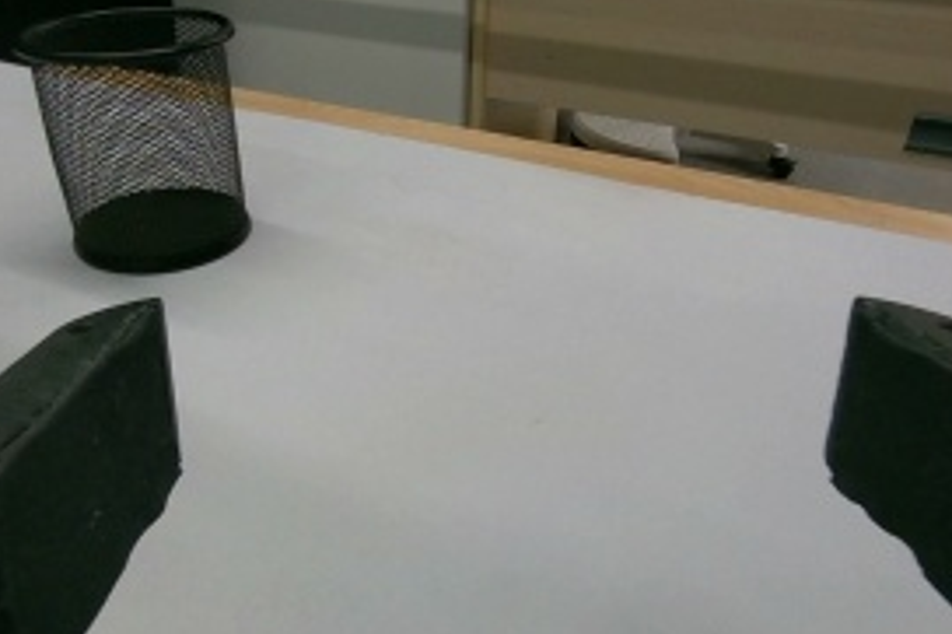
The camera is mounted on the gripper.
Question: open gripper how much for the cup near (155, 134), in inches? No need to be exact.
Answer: 3 in.

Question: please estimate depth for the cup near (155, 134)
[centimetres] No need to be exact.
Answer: 31 cm.

